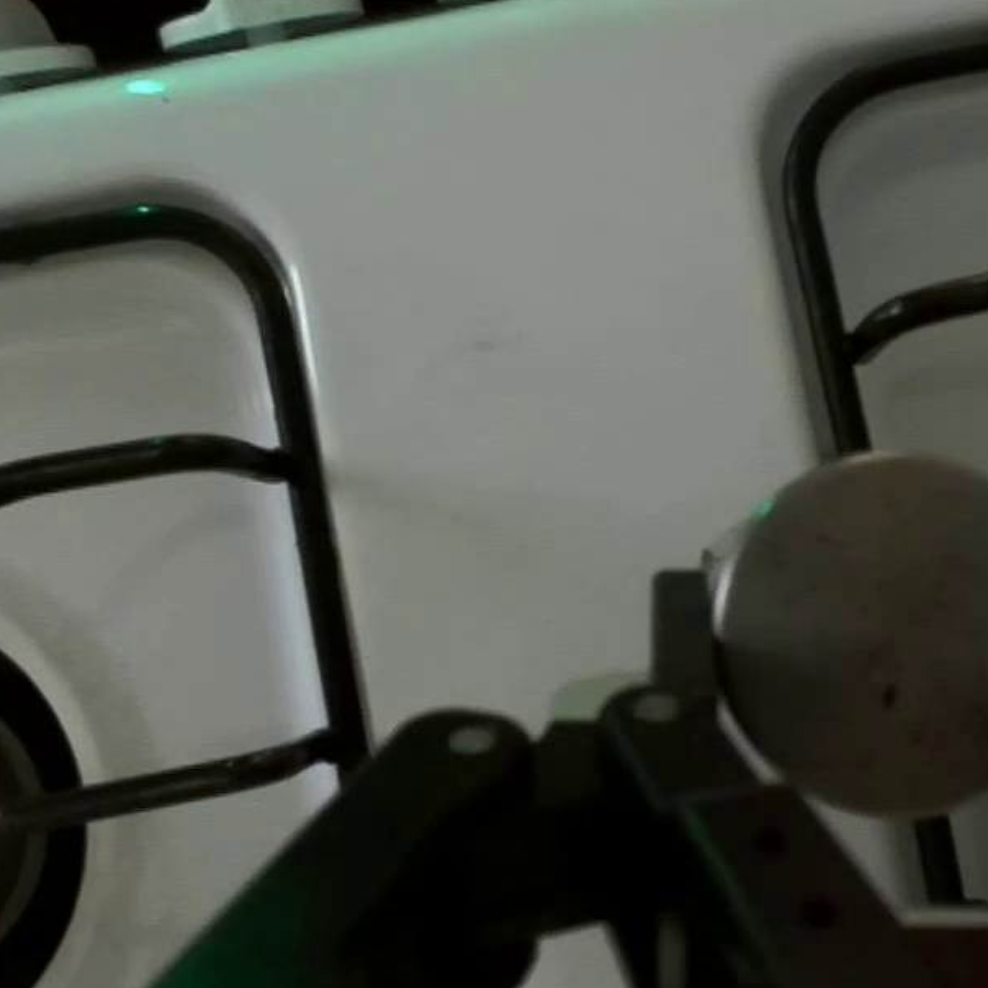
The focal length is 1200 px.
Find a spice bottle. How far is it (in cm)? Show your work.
Pixel: (918, 625)
Opposite edges: (814, 471), (977, 796)
Apparent size = √((977 − 814)² + (796 − 471)²) = 364 px
Real size ≈ 4.3 cm
Depth = focal length × real size ÷ apparent size = 1200 × 4.3 ÷ 364 = 14.2 cm
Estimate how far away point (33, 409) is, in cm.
25.5
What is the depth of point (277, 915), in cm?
9.3
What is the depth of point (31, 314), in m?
0.25
